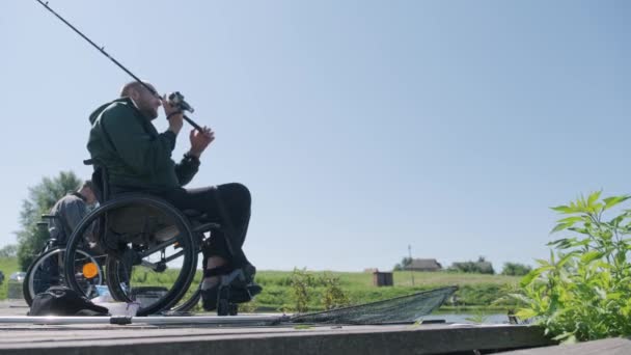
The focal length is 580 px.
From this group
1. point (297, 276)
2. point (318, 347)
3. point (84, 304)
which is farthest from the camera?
point (297, 276)

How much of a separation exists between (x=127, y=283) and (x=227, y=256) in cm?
67

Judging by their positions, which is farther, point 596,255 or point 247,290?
point 247,290

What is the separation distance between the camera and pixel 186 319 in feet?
6.16

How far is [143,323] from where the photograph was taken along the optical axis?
1.78 m

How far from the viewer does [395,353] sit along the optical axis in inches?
52.3

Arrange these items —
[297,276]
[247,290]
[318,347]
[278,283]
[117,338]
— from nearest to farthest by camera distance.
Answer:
[117,338], [318,347], [247,290], [297,276], [278,283]

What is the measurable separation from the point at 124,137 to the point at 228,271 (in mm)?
863

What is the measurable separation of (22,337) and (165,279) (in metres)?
2.25

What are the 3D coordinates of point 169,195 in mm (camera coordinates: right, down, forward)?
(-755, 94, 3016)

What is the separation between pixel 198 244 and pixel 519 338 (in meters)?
1.68

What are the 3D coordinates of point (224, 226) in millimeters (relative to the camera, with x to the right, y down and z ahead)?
(-462, 251, 2967)

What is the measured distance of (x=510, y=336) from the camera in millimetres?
1655

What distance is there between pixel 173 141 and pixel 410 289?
38.6 meters

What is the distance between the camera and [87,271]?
3.94 metres

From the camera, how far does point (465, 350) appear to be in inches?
60.3

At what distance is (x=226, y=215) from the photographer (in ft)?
9.80

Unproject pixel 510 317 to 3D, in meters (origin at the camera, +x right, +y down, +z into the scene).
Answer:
(0.64, 0.46, 1.93)

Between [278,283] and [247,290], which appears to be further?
[278,283]

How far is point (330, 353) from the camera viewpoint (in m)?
1.21

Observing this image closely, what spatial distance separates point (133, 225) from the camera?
3.03 metres

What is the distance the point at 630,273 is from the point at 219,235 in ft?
6.29
